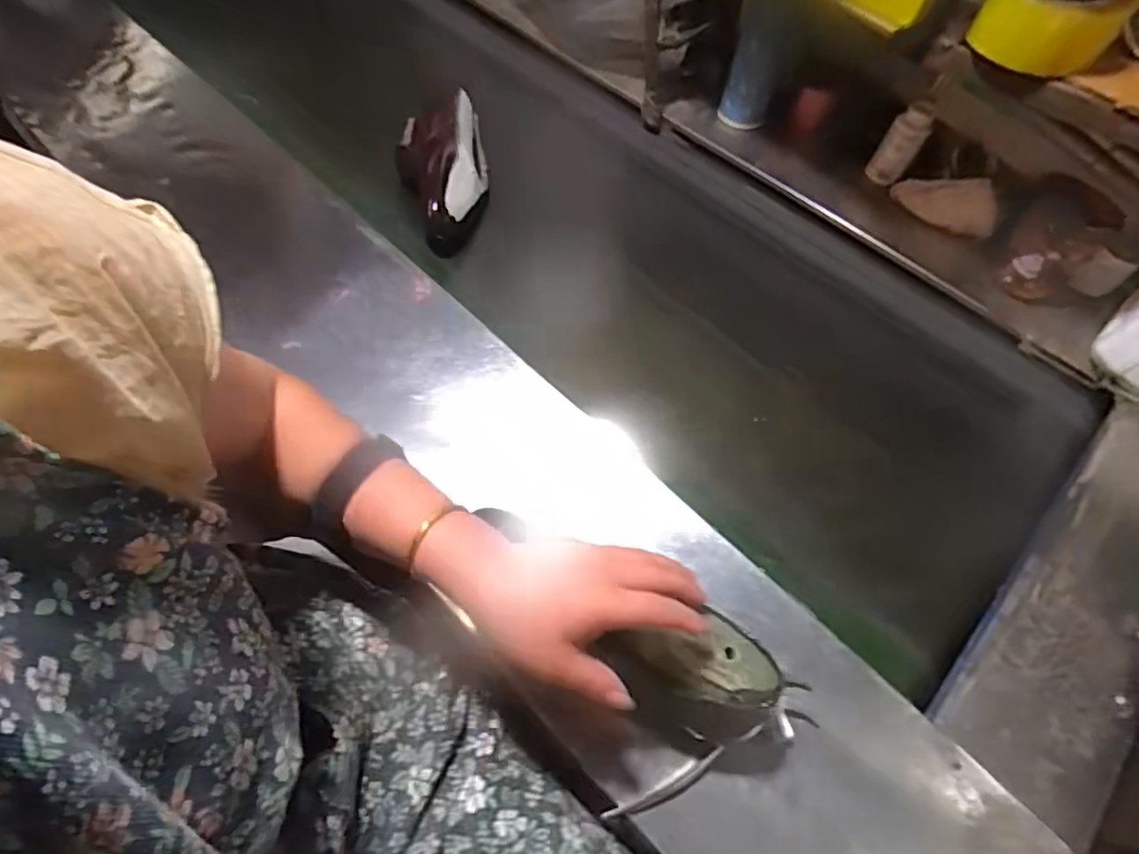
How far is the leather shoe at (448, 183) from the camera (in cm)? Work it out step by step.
Opposite edges: (408, 118), (462, 250)
True size parallel to the image plane ≈ 18.3 cm
Size in the image = sqrt((462 - 408)^2 + (250 - 118)^2) = 143 px
Focal length ≈ 620 px
Distance = focal length * true size / size in the image = 620 * 18.3 / 143 = 79.3 cm
